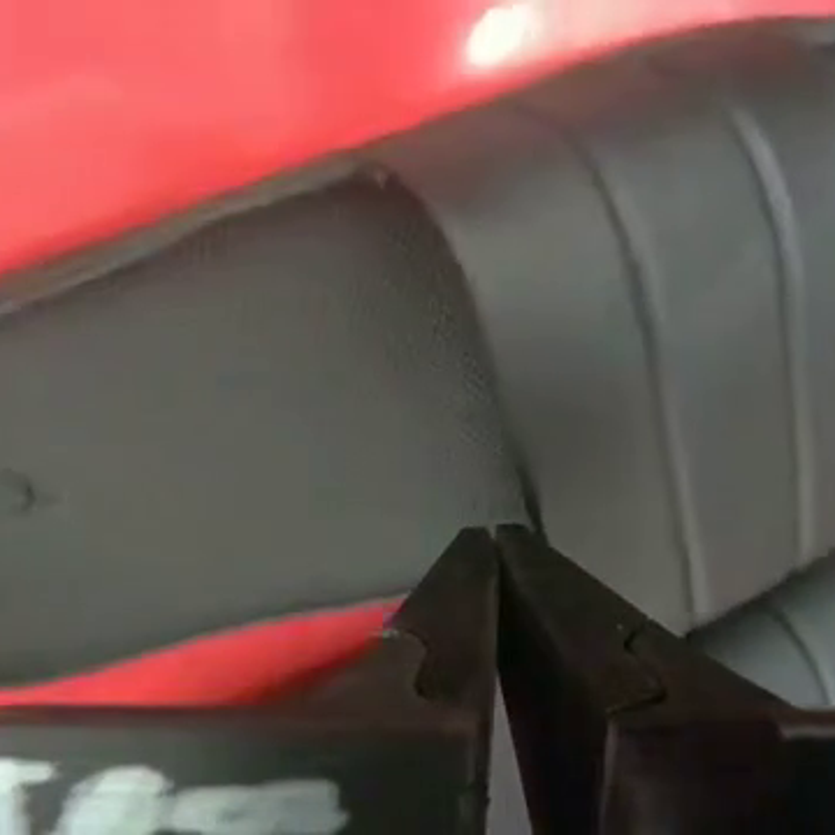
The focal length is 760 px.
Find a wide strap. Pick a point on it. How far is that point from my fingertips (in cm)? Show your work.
Where the fingertips would meet: pixel (494, 549), depth ≈ 10.9 cm
Wide strap: pixel (659, 198), depth ≈ 11.6 cm
Ahead = object depth − fingertip depth = 11.6 − 10.9 = 0.7 cm
Right of the fingertips ≈ 2.6 cm
Down from the fingertips ≈ -5.3 cm
Total distance = √(ahead² + right² + down²) = √(0.7² + 2.6² + (-5.3)²) = 5.9 cm
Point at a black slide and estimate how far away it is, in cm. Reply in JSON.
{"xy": [618, 314], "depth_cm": 12.0}
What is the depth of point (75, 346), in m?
0.144
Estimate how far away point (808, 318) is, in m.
0.128
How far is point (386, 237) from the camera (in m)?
0.138
